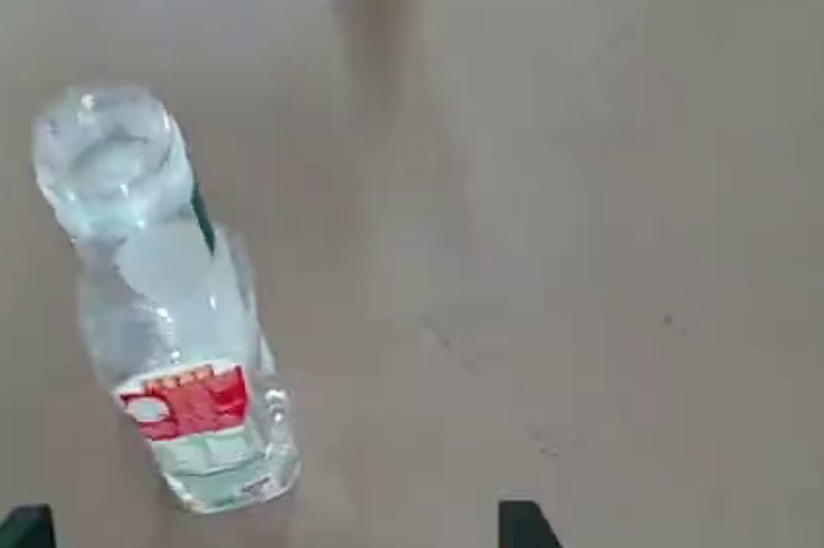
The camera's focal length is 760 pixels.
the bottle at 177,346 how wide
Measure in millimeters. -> Around 61 millimeters
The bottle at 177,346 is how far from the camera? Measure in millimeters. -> Around 238 millimeters
